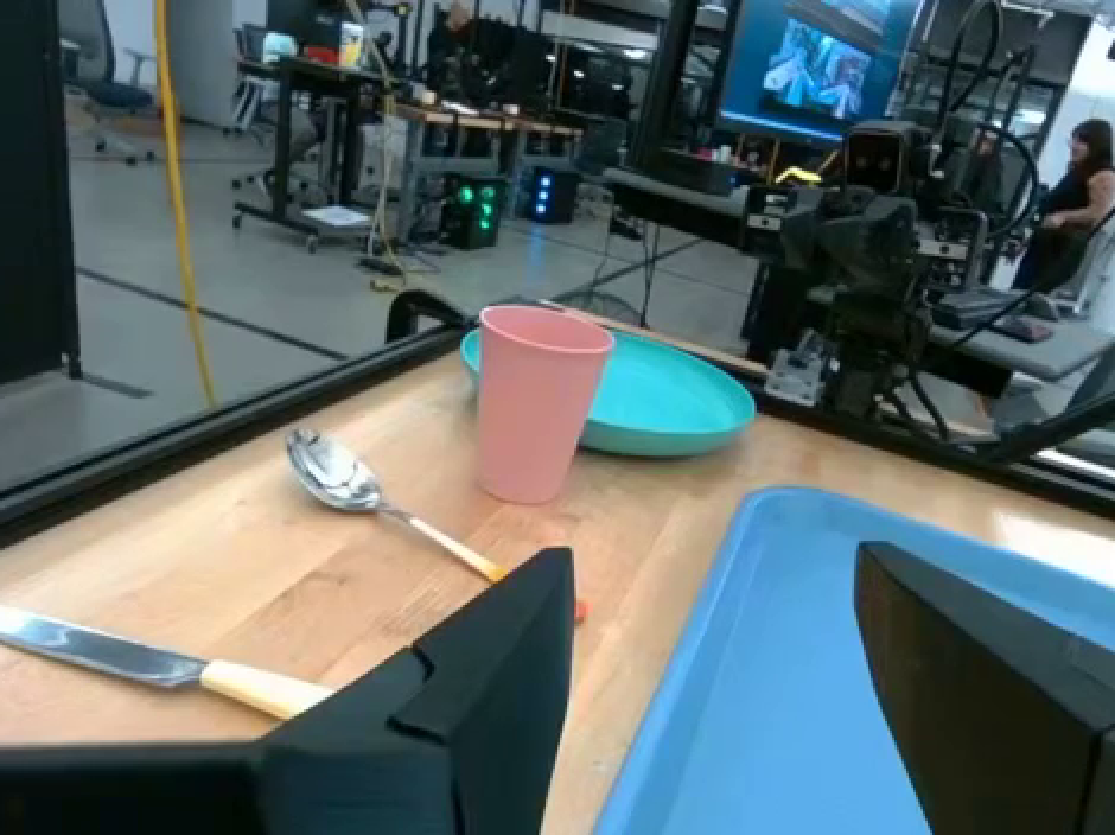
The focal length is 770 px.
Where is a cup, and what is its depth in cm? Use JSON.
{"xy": [544, 359], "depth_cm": 44.1}
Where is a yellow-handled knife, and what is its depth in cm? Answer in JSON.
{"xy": [22, 629], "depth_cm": 28.6}
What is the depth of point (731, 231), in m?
1.21
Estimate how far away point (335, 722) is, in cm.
6.1
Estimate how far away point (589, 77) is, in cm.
429.4
